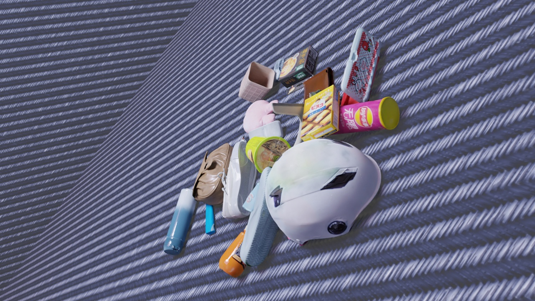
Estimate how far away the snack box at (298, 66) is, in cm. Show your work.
Edge pixels: (280, 83), (318, 52)
Physical size across the line of sight ≈ 15.4 cm
Size in the image = √((318 - 280)² + (83 - 52)²) = 49 px
Focal length ≈ 380 px
Distance from the camera = focal length · physical size / size in the image = 380 · 15.4 / 49 = 119.4 cm
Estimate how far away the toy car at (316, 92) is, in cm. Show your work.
Edge pixels: (309, 93), (340, 101)
Physical size across the line of sight ≈ 8.6 cm
Size in the image = √((340 - 309)² + (101 - 93)²) = 32 px
Distance from the camera = focal length · physical size / size in the image = 380 · 8.6 / 32 = 102.1 cm
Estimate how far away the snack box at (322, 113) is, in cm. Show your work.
Edge pixels: (333, 85), (303, 141)
Physical size across the line of sight ≈ 15.1 cm
Size in the image = √((333 - 303)² + (141 - 85)²) = 64 px
Distance from the camera = focal length · physical size / size in the image = 380 · 15.1 / 64 = 89.7 cm
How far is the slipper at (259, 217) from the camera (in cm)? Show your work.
Edge pixels: (271, 168), (243, 263)
Physical size across the line of sight ≈ 24.4 cm
Size in the image = √((271 - 243)² + (263 - 168)²) = 99 px
Distance from the camera = focal length · physical size / size in the image = 380 · 24.4 / 99 = 93.7 cm
